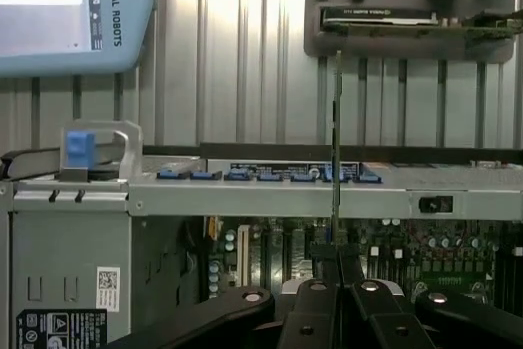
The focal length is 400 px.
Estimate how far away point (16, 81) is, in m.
0.37
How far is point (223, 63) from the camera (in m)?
0.38
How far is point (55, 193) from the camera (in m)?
0.22
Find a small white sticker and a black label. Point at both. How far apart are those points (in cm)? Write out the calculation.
Small white sticker: at (107, 284), depth ~ 22.2 cm
Black label: at (52, 336), depth ~ 22.1 cm
Gap across the image ~ 4.3 cm
Depth gap = 22.2 - 22.1 = 0.1 cm
Distance = sqrt(gap across the image**2 + depth gap**2) = sqrt(4.3**2 + 0.1**2) = 4.3 cm
